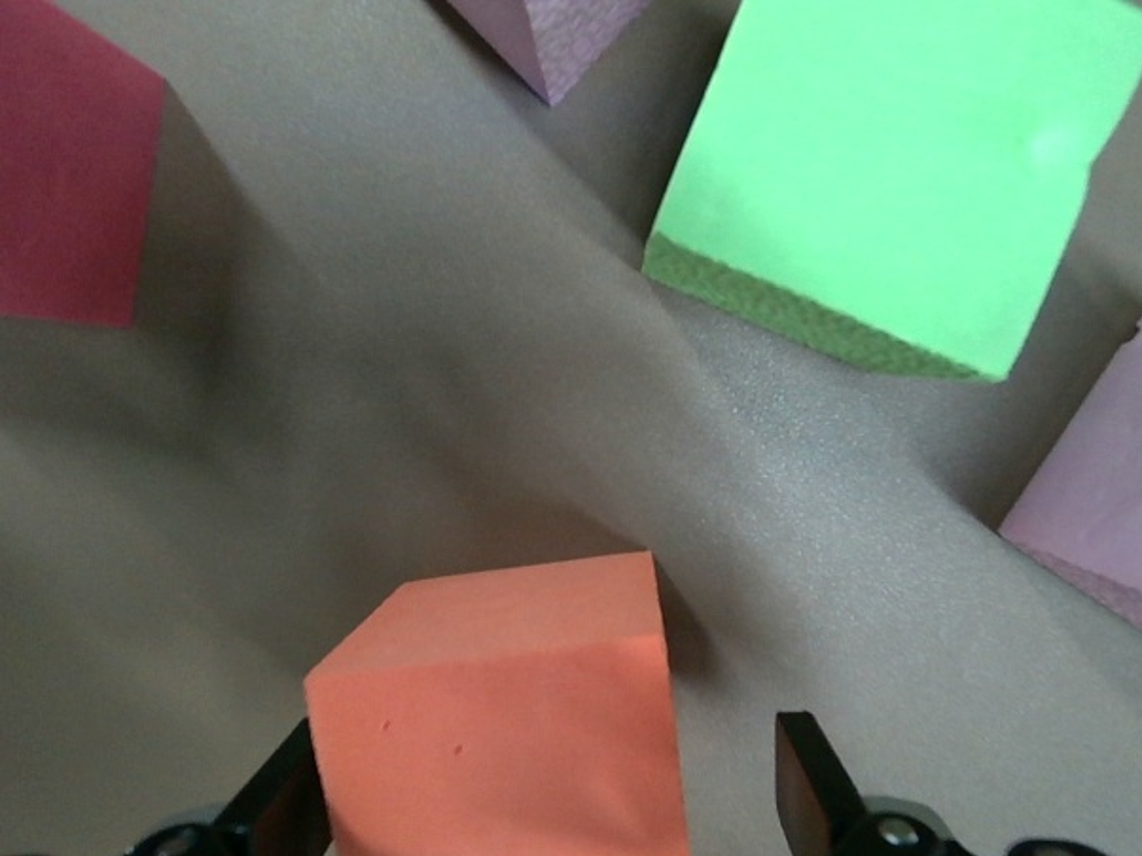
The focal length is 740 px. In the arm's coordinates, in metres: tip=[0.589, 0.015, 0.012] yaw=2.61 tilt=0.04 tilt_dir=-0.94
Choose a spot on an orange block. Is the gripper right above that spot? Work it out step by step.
Orange block: pixel (495, 733)
Spot straight below the gripper: (562, 724)
Gap right in the picture ≈ -0.006 m
Gap up in the picture ≈ 0.021 m
Picture right, in the arm's axes = (cos(yaw), sin(yaw)) = (cos(2.61), sin(2.61)) = (-0.862, 0.507)
Picture up, in the arm's axes = (-sin(yaw), cos(yaw)) = (-0.507, -0.862)
Move = gap right × picture right + gap up × picture up = -0.006 × (-0.862, 0.507) + 0.021 × (-0.507, -0.862) = (-0.005, -0.021) m
Goal = tip + move = (0.589, 0.015) + (-0.005, -0.021) = (0.584, -0.006) m
Length of the move = √((-0.005)² + (-0.021)²) = 0.022 m
Lined up (within 0.02 m)? 0.022 ≥ 0.02, so no
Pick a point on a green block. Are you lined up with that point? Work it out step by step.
Green block: pixel (877, 194)
Spot straight below the gripper: (562, 724)
Gap right in the picture ≈ 0.053 m
Gap up in the picture ≈ 0.103 m
Picture right, in the arm's axes = (cos(yaw), sin(yaw)) = (cos(2.61), sin(2.61)) = (-0.862, 0.507)
Picture up, in the arm's axes = (-sin(yaw), cos(yaw)) = (-0.507, -0.862)
Move = gap right × picture right + gap up × picture up = 0.053 × (-0.862, 0.507) + 0.103 × (-0.507, -0.862) = (-0.098, -0.062) m
Goal = tip + move = (0.589, 0.015) + (-0.098, -0.062) = (0.491, -0.047) m
Length of the move = √((-0.098)² + (-0.062)²) = 0.116 m
Lined up (within 0.02 m)? 0.116 ≥ 0.02, so no
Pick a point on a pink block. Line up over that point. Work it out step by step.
Pink block: pixel (82, 103)
Spot straight below the gripper: (562, 724)
Gap right in the picture ≈ -0.095 m
Gap up in the picture ≈ 0.134 m
Picture right, in the arm's axes = (cos(yaw), sin(yaw)) = (cos(2.61), sin(2.61)) = (-0.862, 0.507)
Picture up, in the arm's axes = (-sin(yaw), cos(yaw)) = (-0.507, -0.862)
Move = gap right × picture right + gap up × picture up = -0.095 × (-0.862, 0.507) + 0.134 × (-0.507, -0.862) = (0.014, -0.164) m
Goal = tip + move = (0.589, 0.015) + (0.014, -0.164) = (0.603, -0.149) m
Length of the move = √(0.014² + (-0.164)²) = 0.165 m
Lined up before the move (within 0.02 m)? 0.165 ≥ 0.02, so no
